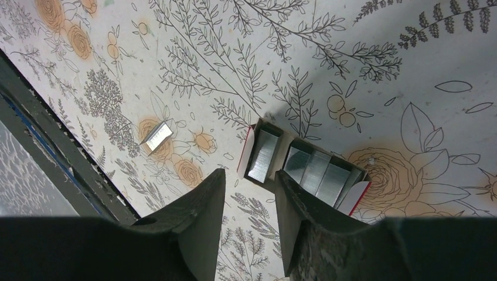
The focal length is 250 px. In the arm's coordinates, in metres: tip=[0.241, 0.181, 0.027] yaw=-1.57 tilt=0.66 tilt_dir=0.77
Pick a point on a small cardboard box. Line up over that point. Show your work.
Small cardboard box: pixel (283, 140)
Where the gripper would land: (260, 164)
Error right in the image ~ 0.012 m
Error up in the image ~ 0.016 m
Image right, in the arm's axes = (cos(yaw), sin(yaw)) = (cos(-1.57), sin(-1.57)) = (0.001, -1.000)
Image up, in the arm's axes = (-sin(yaw), cos(yaw)) = (1.000, 0.001)
Move = error right * image right + error up * image up = 0.012 * (0.001, -1.000) + 0.016 * (1.000, 0.001) = (0.016, -0.012) m
New position = tip + move = (0.241, 0.181) + (0.016, -0.012) = (0.257, 0.169) m
Distance to move = sqrt(0.016**2 + (-0.012)**2) = 0.02000 m
Already lined up (within 0.02 m)? 0.02000 >= 0.02, so no
